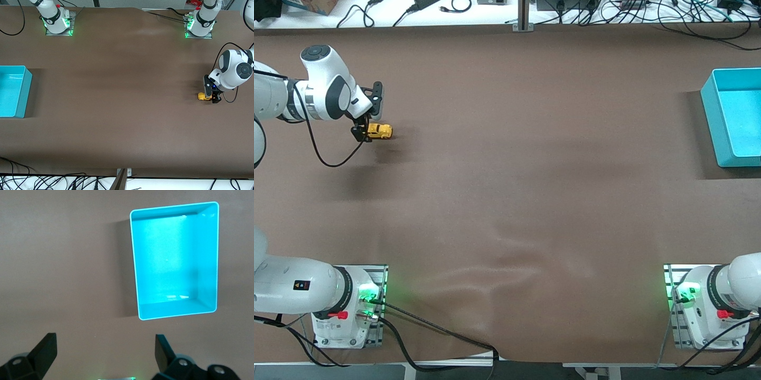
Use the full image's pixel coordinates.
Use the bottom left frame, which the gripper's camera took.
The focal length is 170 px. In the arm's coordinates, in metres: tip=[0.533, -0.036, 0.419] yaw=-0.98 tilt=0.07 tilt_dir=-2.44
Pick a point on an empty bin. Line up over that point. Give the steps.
Empty bin: pixel (176, 310)
Going straight down, the gripper lands at: (113, 270)
Offset right in the picture ≈ 0.202 m
Offset up in the picture ≈ -0.121 m
Picture right, in the arm's axes = (cos(yaw), sin(yaw)) = (cos(-0.98), sin(-0.98)) = (0.557, -0.830)
Picture up, in the arm's axes = (-sin(yaw), cos(yaw)) = (0.830, 0.557)
Move = offset right * picture right + offset up * picture up = 0.202 * (0.557, -0.830) + (-0.121) * (0.830, 0.557) = (0.012, -0.235) m
New position = tip + move = (0.533, -0.036) + (0.012, -0.235) = (0.545, -0.271) m
Length of the move = sqrt(0.012^2 + (-0.235)^2) = 0.235 m
Lined up before the move (within 0.02 m)? 0.235 >= 0.02, so no
